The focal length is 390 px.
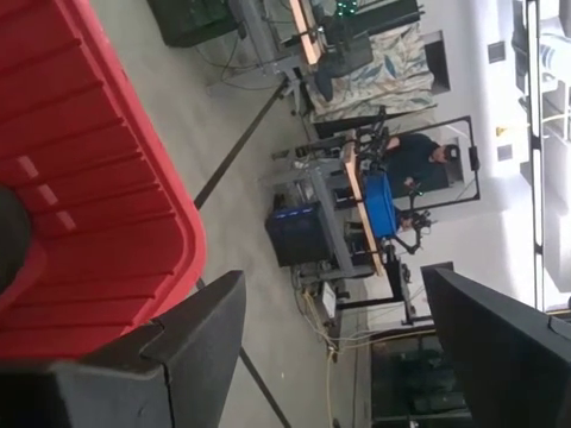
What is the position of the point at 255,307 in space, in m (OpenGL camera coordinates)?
(-0.217, -0.671, -2.783)

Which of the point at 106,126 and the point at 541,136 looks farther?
the point at 541,136

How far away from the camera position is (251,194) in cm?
313.0

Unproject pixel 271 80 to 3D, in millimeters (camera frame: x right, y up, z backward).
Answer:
(-142, 1405, -4067)

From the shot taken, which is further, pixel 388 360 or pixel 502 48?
pixel 388 360

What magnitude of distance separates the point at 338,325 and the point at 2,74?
421.4 cm

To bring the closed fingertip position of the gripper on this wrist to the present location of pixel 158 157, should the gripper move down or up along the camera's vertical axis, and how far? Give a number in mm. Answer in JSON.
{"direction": "up", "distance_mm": 69}

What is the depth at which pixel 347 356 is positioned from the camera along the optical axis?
448.0 centimetres

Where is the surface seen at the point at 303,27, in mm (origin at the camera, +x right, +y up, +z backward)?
(118, 1183, -2449)

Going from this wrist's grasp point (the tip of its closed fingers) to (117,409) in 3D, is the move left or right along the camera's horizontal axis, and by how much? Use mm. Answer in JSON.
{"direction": "left", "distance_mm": 35}

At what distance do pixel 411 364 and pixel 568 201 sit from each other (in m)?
2.52

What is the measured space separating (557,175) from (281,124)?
2.76m

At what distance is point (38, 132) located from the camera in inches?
13.96

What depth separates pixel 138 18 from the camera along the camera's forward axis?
219.9 centimetres

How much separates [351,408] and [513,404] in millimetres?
4663

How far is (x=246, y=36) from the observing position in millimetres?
2696

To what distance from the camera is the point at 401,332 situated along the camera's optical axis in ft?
15.43

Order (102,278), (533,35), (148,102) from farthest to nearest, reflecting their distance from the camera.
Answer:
(533,35) → (148,102) → (102,278)

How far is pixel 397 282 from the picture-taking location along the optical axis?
3578mm

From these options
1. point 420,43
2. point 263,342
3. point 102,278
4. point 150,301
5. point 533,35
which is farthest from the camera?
point 420,43

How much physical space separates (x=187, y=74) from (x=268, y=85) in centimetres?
157.7

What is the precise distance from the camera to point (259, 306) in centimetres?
286.5

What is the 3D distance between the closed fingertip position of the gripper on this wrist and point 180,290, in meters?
0.25

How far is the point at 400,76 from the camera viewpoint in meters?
4.40

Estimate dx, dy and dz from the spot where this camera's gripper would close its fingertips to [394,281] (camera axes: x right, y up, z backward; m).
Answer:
(1.005, -0.611, -3.469)

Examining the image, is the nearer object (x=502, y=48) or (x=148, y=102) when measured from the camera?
(x=148, y=102)

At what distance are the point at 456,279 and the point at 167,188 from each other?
12.04 inches
